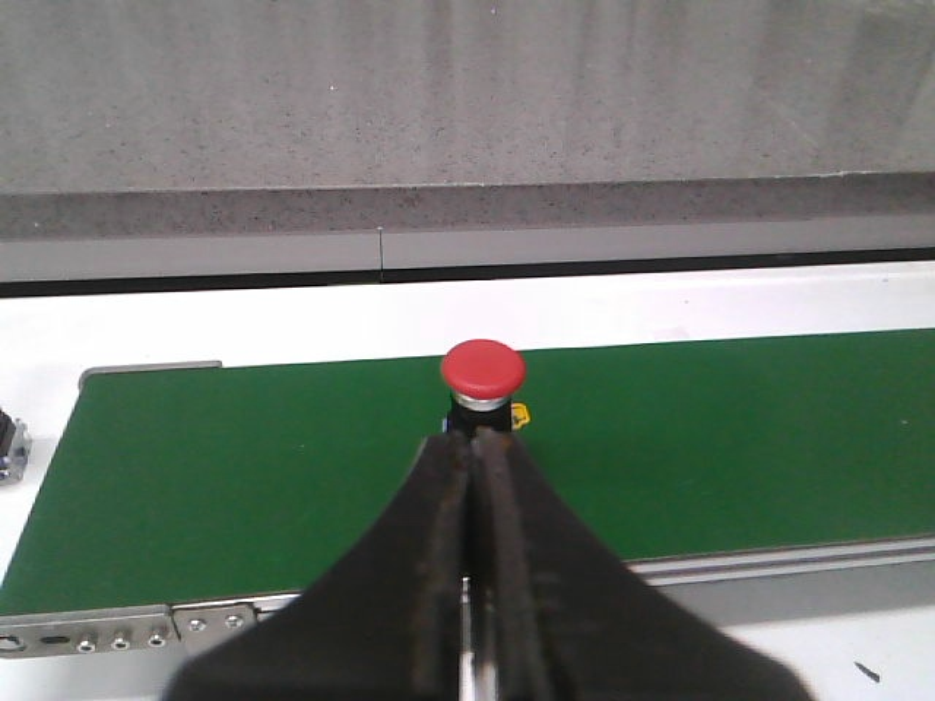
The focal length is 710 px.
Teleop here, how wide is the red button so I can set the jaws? 35 mm
